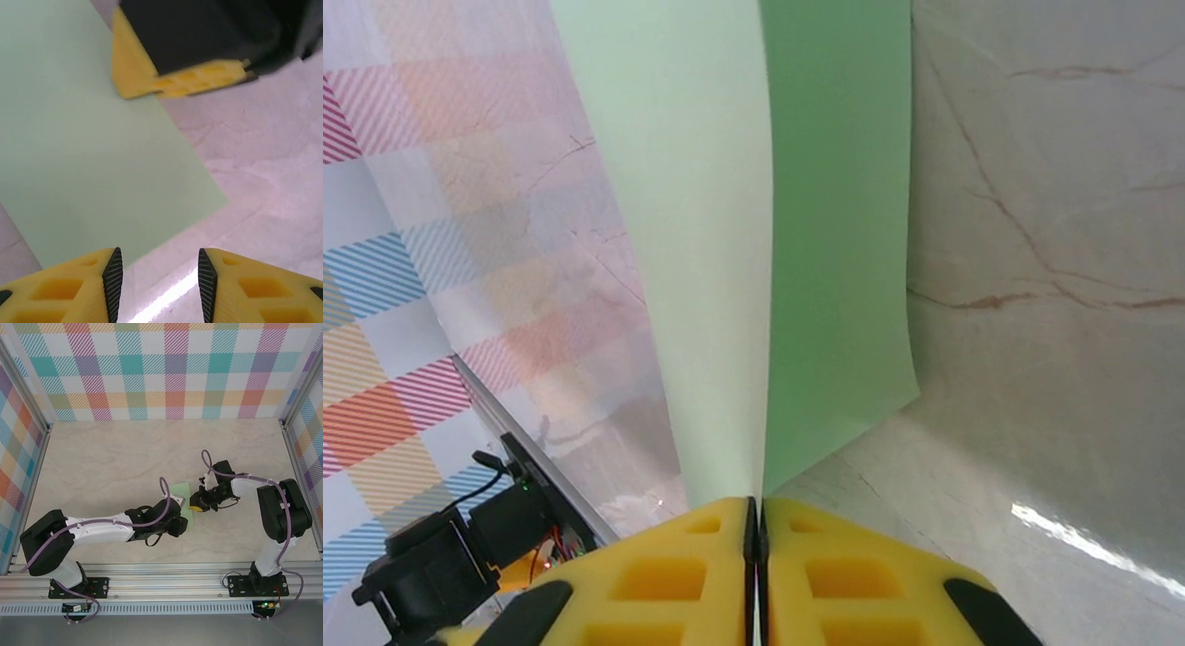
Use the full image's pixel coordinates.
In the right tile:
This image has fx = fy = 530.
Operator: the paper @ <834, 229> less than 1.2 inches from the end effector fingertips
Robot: Nope
